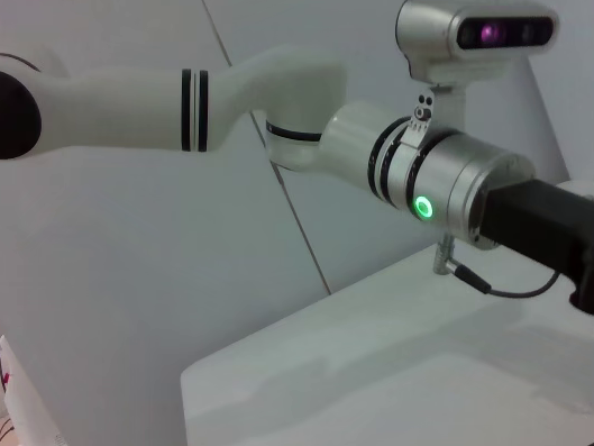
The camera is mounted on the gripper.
Which is nearer to the camera, would you say: the spot at pixel (122, 327) or the spot at pixel (121, 79)?
The spot at pixel (121, 79)
how far between the spot at pixel (96, 397) and the spot at pixel (70, 399)
Use centimeters.
Approx. 3.0 cm
Looking at this photo, what's the depth of the spot at pixel (96, 397)? Use centimeters.
Approx. 85.3 cm
Determine whether the spot at pixel (17, 333) is positioned at a distance of less than 60 cm from the camera. (yes/no)
No
